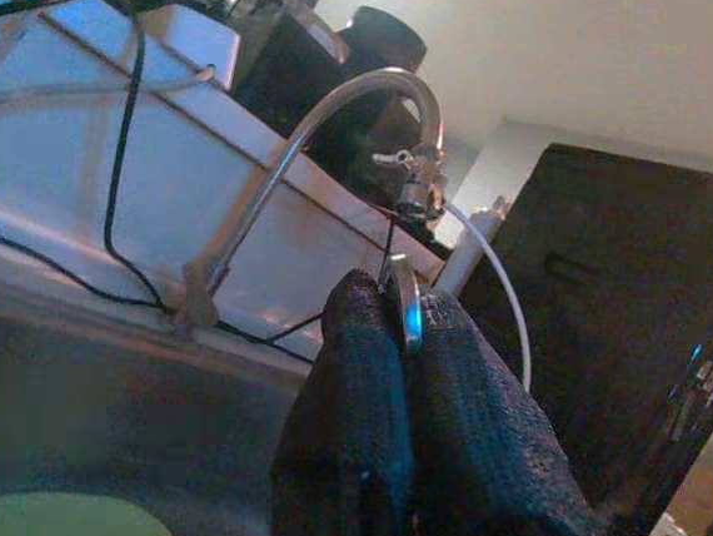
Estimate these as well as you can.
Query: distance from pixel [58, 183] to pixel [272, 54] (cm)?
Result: Estimated: 31.4cm.
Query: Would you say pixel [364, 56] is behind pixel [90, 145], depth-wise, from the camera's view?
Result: Yes
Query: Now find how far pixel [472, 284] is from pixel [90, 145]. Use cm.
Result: That's roughly 48.3cm.
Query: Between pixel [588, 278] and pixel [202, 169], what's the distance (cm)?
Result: 46.4cm
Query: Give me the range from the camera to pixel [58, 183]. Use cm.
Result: Looks like 45.8cm.
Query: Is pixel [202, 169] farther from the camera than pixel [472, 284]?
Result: No
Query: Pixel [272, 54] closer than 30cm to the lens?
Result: No
